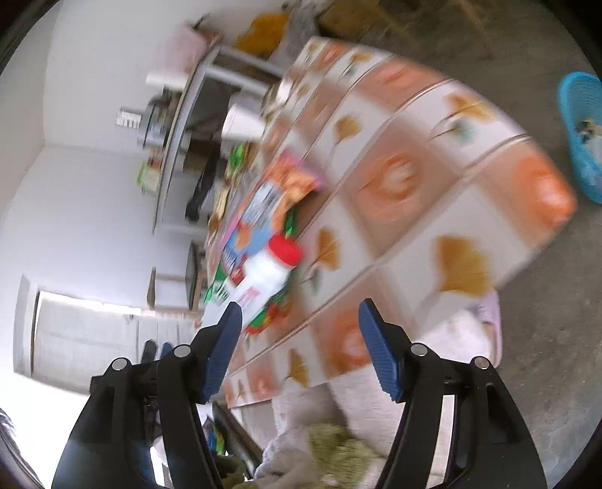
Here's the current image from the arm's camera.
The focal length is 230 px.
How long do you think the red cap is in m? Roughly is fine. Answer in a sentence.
It's about 0.04 metres long.
